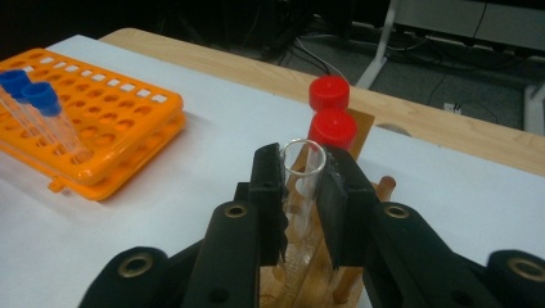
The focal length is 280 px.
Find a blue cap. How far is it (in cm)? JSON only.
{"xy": [39, 93], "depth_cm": 18.0}
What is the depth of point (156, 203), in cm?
25.2
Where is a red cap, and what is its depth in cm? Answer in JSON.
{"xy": [329, 86], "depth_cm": 14.3}
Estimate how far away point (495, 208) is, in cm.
24.5
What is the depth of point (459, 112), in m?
1.32
